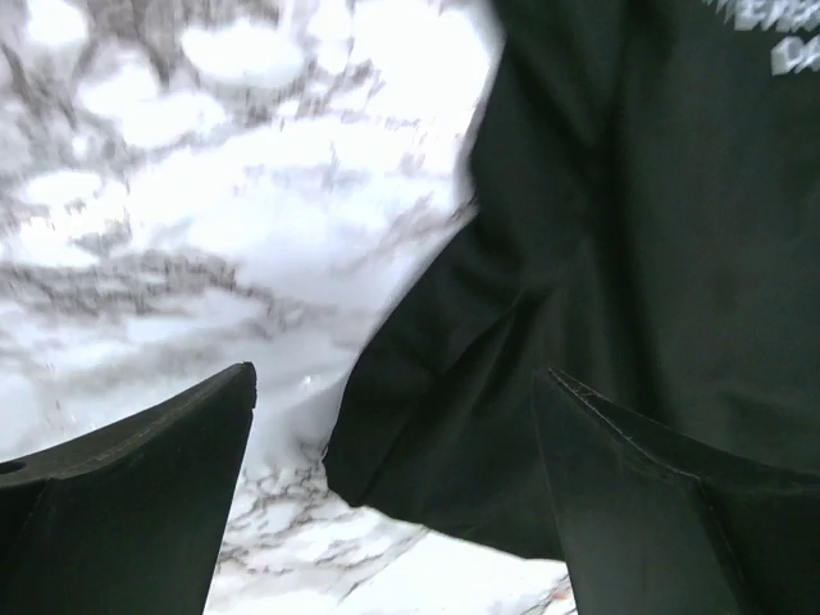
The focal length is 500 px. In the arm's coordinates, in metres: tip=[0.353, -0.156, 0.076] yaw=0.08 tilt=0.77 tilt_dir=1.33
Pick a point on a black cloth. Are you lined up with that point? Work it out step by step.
Black cloth: pixel (636, 255)
Spot straight below the gripper: (358, 340)
Gap right in the picture ≈ 0.124 m
Gap up in the picture ≈ 0.032 m
Picture right, in the arm's axes = (cos(yaw), sin(yaw)) = (cos(0.08), sin(0.08)) = (0.997, 0.080)
Picture up, in the arm's axes = (-sin(yaw), cos(yaw)) = (-0.080, 0.997)
Move = gap right × picture right + gap up × picture up = 0.124 × (0.997, 0.080) + 0.032 × (-0.080, 0.997) = (0.121, 0.042) m
Target = tip + move = (0.353, -0.156) + (0.121, 0.042) = (0.474, -0.114) m
Length of the move = √(0.121² + 0.042²) = 0.128 m
Lined up (within 0.02 m)? 0.128 ≥ 0.02, so no
